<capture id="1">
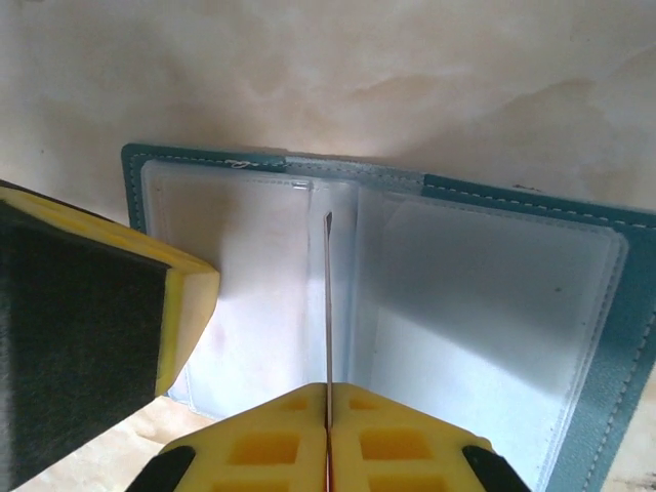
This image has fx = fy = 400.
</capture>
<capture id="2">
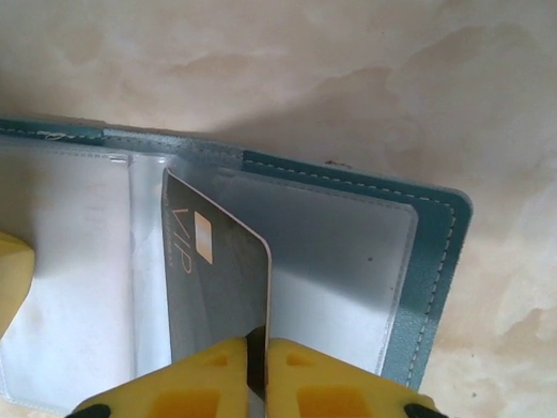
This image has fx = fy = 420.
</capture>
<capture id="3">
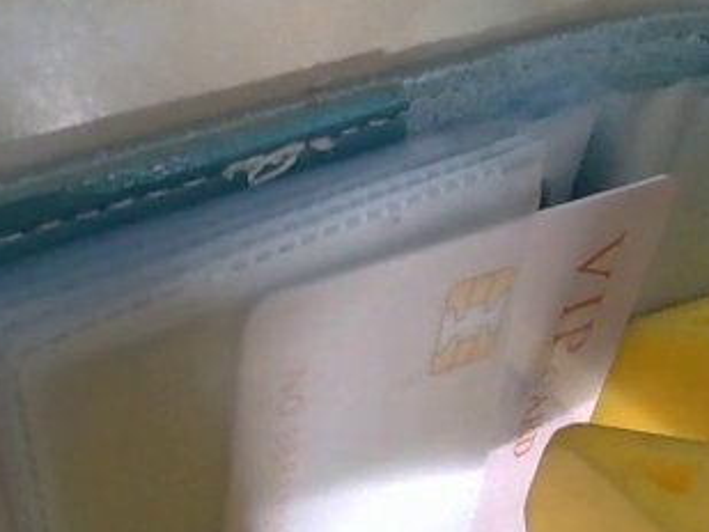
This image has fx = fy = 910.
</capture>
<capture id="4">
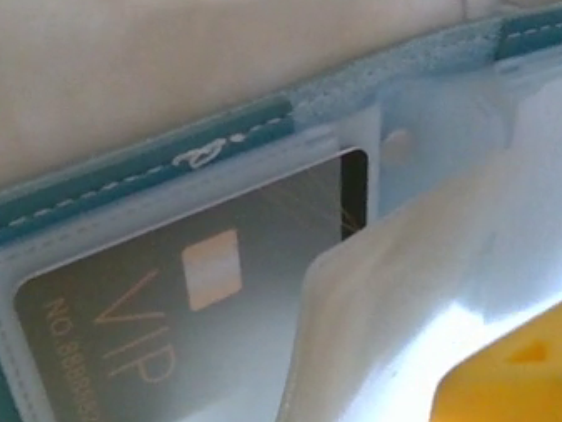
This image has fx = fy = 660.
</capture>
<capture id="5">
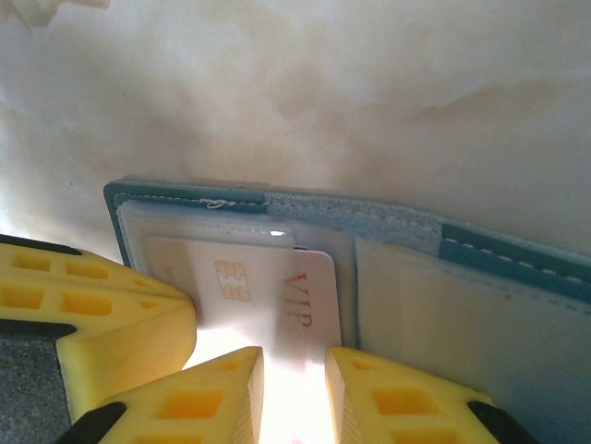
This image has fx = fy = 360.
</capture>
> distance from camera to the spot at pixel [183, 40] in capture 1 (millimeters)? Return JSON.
{"result_mm": 118}
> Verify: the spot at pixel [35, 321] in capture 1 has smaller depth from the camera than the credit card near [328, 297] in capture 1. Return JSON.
{"result": true}
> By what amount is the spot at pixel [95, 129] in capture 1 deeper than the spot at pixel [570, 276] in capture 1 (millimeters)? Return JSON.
{"result_mm": 29}
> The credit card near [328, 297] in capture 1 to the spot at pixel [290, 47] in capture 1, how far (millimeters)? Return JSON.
{"result_mm": 73}
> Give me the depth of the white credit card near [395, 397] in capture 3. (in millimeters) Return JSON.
{"result_mm": 94}
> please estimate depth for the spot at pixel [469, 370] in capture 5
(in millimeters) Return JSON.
{"result_mm": 78}
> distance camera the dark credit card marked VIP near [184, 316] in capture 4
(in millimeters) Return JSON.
{"result_mm": 92}
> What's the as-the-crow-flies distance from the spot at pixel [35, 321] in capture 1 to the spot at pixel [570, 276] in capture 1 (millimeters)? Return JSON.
{"result_mm": 126}
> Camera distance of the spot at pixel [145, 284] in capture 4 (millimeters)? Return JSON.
{"result_mm": 86}
